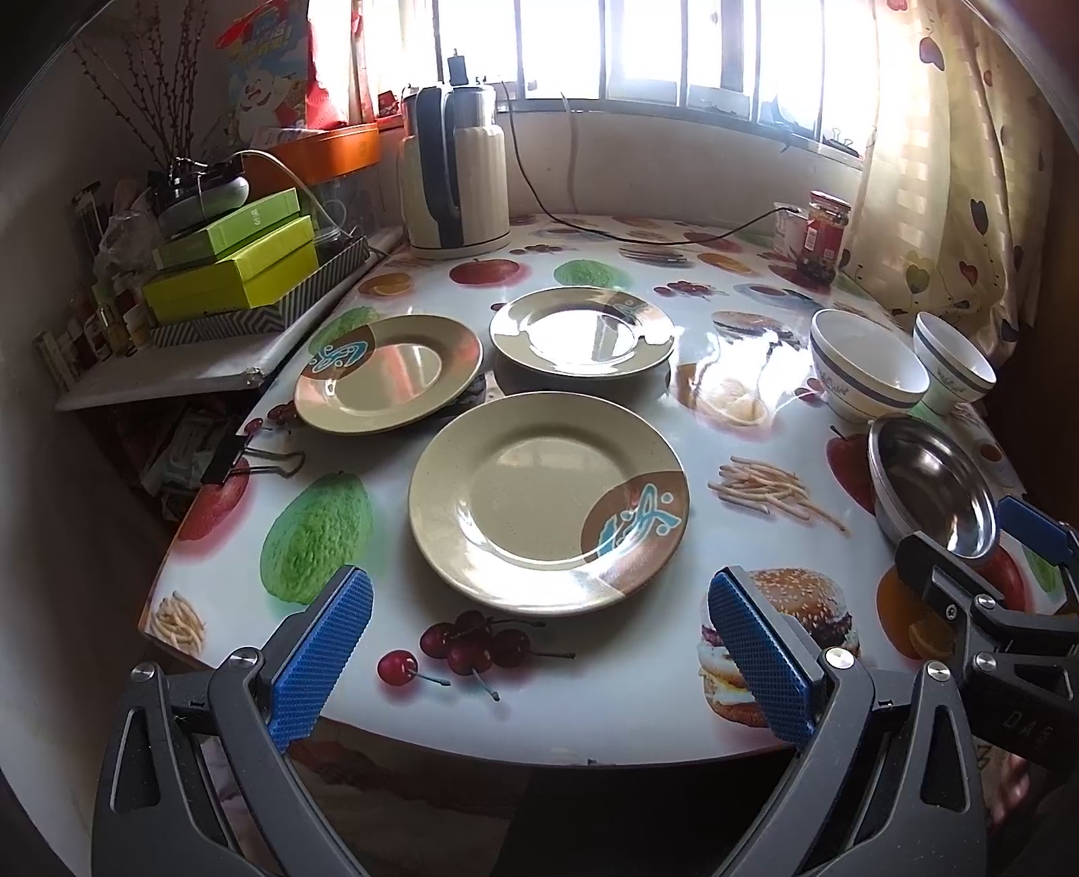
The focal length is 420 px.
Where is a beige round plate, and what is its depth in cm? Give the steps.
Position in the image: (548, 504)
Endpoints: (409, 503), (688, 503)
Apparent span = 688 - 409 = 279 px
Physical span ≈ 14.5 cm
Depth = focal length * physical span / apparent span = 420 * 14.5 / 279 = 21.8 cm
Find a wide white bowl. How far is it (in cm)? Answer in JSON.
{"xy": [889, 385], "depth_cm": 20.0}
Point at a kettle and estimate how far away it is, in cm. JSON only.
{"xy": [458, 156], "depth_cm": 40.1}
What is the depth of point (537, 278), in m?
0.431
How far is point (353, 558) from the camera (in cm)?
20.2
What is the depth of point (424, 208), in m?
0.450
